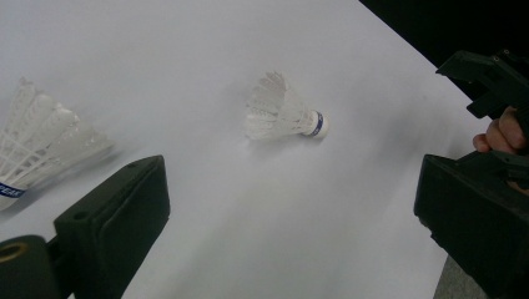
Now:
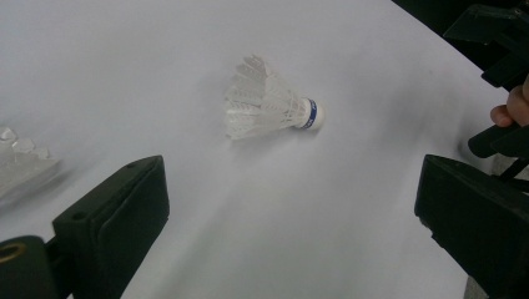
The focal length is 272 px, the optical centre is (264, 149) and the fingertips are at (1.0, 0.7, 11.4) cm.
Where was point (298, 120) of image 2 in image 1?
[306, 128]
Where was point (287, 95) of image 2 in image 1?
[300, 106]
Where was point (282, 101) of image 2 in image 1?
[296, 111]
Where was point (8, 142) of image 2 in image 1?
[75, 125]
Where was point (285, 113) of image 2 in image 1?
[296, 122]
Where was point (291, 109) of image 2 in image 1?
[302, 118]
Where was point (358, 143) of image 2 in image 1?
[357, 154]
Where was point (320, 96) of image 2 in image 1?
[327, 110]
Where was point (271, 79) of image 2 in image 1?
[289, 92]
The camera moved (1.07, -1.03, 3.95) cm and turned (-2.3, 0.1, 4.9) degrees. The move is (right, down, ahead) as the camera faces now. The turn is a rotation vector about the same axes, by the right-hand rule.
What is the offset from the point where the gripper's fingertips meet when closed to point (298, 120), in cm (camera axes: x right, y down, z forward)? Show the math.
In image 1: (306, 128)
Lens distortion: small
Without the rotation = (306, 128) rotated by (2.3, -0.1, -4.9) degrees = (303, 113)
Disparity in y = 113 - 120 = -7 px, too small to triangulate
Depth ≈ 22.0 cm
Right of the camera = (x - centre x) * depth / focal length = (298 - 264) * 22.0 / 272 = 2.8 cm
Down from the camera = (y - centre y) * depth / focal length = (120 - 149) * 22.0 / 272 = -2.3 cm
Offset = (right, down, depth) - fingertips = (2.8, -2.3, 22.0) - (1.0, 0.7, 11.4) = (1.8, -3.0, 10.6) cm
Between the fingers? no
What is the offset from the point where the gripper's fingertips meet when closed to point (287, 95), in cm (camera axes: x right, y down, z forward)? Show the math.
In image 1: (300, 106)
Lens distortion: small
Without the rotation = (300, 106) rotated by (2.3, -0.1, -4.9) degrees = (295, 92)
Disparity in x = 295 - 287 = 8 px, too small to triangulate
Depth ≈ 19.5 cm
Right of the camera = (x - centre x) * depth / focal length = (287 - 264) * 19.5 / 272 = 1.6 cm
Down from the camera = (y - centre y) * depth / focal length = (95 - 149) * 19.5 / 272 = -3.9 cm
Offset = (right, down, depth) - fingertips = (1.6, -3.9, 19.5) - (1.0, 0.7, 11.4) = (0.6, -4.6, 8.1) cm
Between the fingers? no
